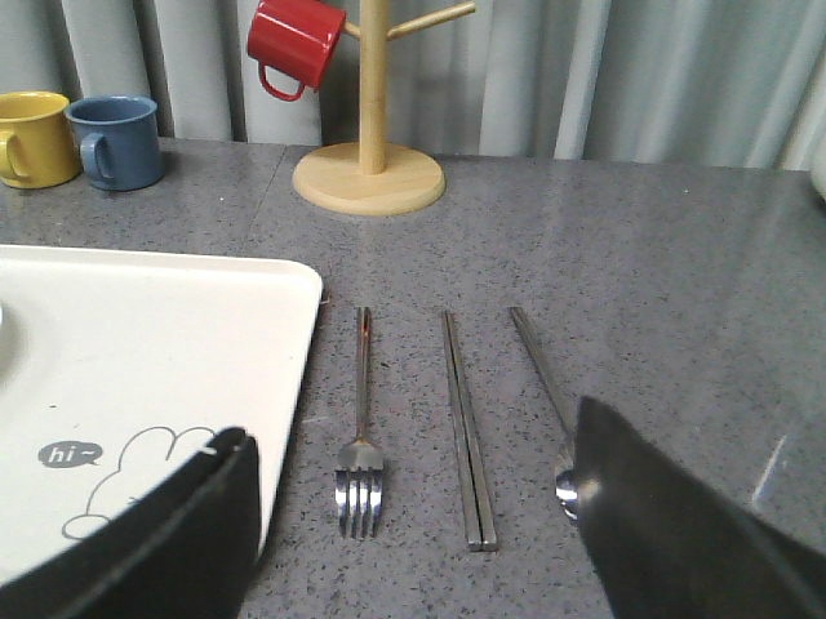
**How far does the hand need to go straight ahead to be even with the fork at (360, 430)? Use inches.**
Approximately 8.3 in

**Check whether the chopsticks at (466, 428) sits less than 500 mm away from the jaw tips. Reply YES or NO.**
YES

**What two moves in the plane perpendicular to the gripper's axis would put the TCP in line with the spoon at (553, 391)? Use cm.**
Right: 8.4 cm and down: 12.3 cm

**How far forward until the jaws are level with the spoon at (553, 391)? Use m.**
Approximately 0.250 m

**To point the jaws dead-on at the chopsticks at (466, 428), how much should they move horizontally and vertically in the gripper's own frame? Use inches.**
Right: 1.1 in and down: 5.1 in

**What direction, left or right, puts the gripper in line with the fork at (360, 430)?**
Left

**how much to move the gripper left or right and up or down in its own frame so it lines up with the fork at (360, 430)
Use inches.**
Left: 1.2 in and down: 5.0 in

